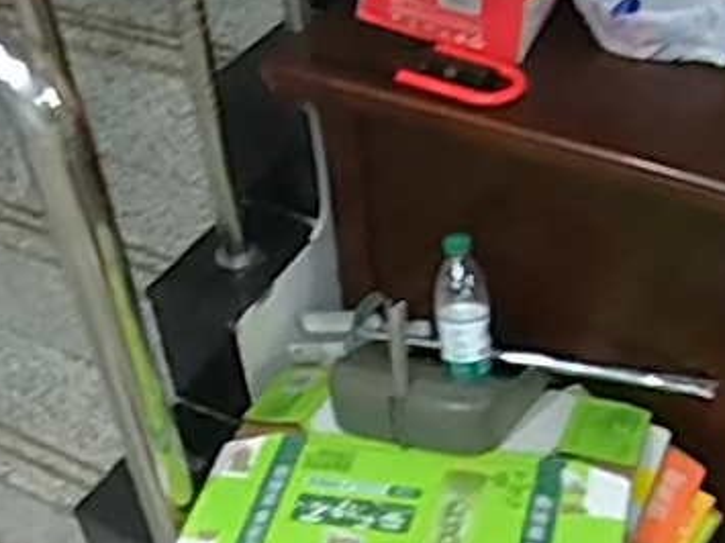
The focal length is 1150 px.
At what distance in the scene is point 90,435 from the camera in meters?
1.73

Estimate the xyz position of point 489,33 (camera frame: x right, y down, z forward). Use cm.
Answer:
(15.1, -28.2, 134.4)

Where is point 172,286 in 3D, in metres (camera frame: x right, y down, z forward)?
(-0.281, 0.022, 1.733)

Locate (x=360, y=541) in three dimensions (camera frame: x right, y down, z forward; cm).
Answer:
(0.0, 30.5, 130.2)

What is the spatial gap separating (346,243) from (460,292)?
0.24 metres

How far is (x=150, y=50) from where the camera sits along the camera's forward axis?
166.9 cm

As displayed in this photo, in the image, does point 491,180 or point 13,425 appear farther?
point 13,425

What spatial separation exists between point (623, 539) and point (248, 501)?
17.59 inches

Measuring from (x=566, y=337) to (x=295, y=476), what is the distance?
1.395 ft

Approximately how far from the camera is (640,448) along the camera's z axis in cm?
138.5

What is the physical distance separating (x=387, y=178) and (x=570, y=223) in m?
0.24

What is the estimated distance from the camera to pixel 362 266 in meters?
1.60

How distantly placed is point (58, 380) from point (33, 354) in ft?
0.29

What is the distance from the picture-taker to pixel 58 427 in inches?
68.86

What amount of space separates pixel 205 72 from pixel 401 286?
0.40 metres

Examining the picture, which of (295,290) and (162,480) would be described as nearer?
(162,480)

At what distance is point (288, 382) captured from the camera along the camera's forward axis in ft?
5.29

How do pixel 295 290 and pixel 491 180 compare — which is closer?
pixel 491 180

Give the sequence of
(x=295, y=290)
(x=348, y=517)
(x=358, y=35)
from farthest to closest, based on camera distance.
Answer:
(x=295, y=290)
(x=358, y=35)
(x=348, y=517)

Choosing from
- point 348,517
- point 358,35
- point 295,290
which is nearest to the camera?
point 348,517

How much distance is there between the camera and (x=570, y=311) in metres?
1.54

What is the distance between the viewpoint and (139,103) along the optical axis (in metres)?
1.77

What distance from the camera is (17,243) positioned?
5.782ft
